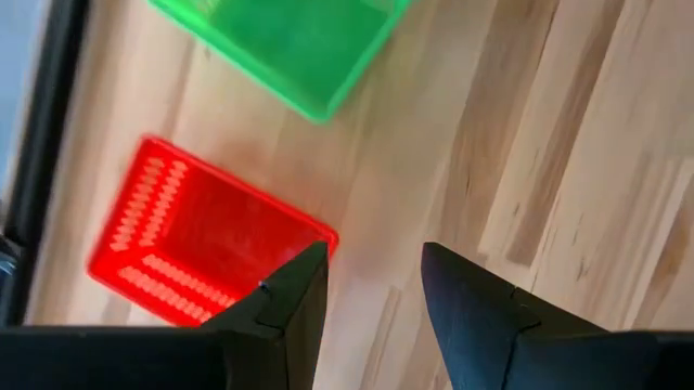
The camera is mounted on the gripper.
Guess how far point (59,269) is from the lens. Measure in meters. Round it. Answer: 0.31
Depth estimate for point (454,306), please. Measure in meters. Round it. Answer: 0.08
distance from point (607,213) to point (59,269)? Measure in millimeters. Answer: 468
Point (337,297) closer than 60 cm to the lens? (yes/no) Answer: yes
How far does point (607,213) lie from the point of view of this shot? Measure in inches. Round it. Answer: 11
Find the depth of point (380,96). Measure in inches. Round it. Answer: 11
